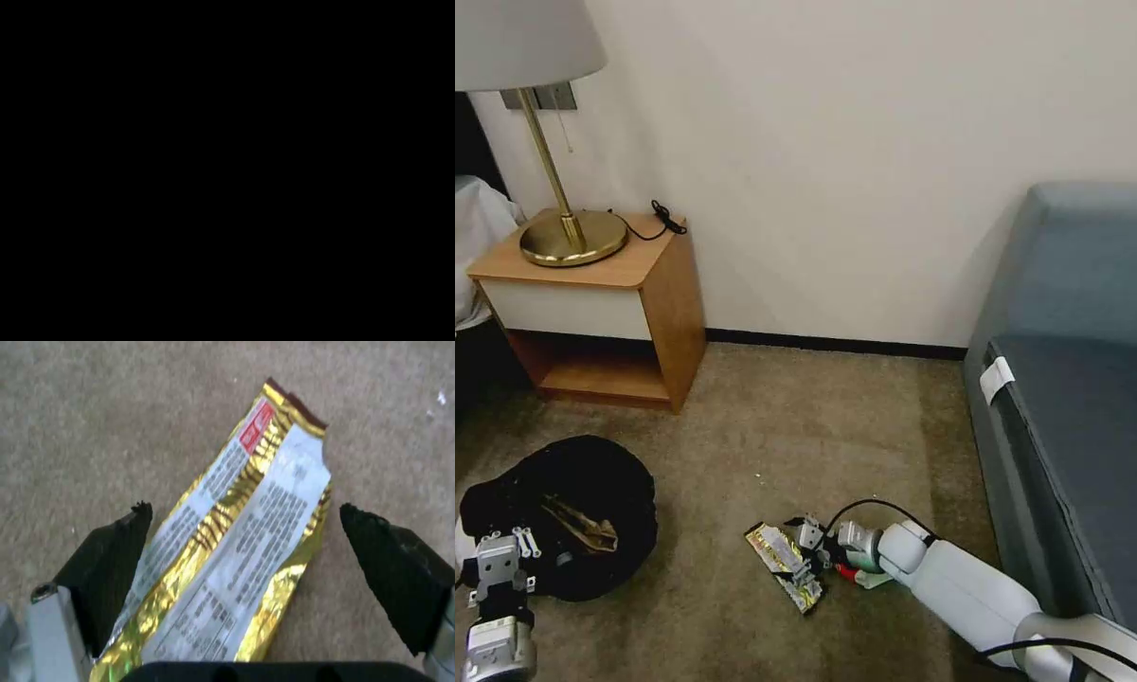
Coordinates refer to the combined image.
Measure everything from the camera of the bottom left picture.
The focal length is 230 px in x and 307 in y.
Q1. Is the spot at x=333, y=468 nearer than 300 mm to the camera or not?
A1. Yes.

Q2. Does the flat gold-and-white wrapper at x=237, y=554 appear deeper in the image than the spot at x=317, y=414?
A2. No.

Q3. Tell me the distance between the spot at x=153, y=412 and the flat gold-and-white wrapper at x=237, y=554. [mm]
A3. 101 mm.

